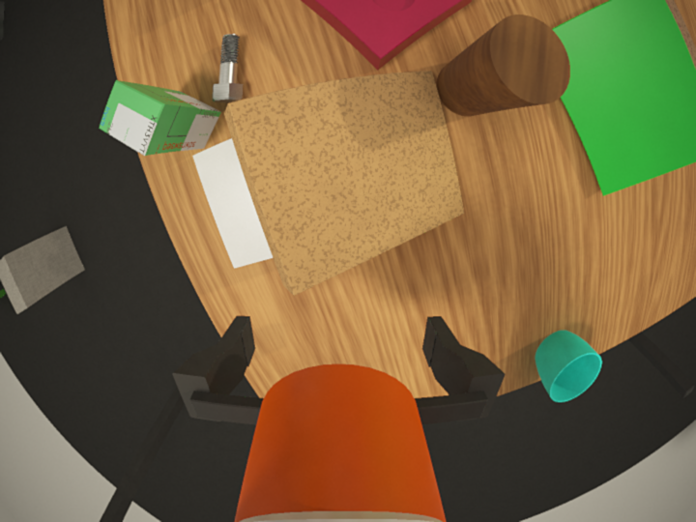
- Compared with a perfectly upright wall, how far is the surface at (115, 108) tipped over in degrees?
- 90 degrees
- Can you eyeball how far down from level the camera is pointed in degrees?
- 68 degrees
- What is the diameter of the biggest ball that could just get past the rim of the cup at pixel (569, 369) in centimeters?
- 5.4 cm
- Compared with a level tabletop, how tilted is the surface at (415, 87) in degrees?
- 31 degrees
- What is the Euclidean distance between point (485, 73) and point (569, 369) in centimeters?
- 27.8 cm
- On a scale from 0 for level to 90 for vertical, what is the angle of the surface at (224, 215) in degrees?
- 0 degrees
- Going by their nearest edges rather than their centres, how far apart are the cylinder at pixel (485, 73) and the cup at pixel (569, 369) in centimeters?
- 19.7 cm
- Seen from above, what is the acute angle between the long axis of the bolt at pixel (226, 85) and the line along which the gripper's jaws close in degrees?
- 88 degrees
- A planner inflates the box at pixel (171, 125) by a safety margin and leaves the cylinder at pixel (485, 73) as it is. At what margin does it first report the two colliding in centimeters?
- 14.2 cm
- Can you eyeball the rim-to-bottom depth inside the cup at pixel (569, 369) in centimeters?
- 4.1 cm
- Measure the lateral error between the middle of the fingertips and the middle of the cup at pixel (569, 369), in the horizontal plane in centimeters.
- 21.5 cm
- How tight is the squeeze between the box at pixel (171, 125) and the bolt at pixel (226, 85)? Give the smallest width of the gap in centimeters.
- 0.5 cm
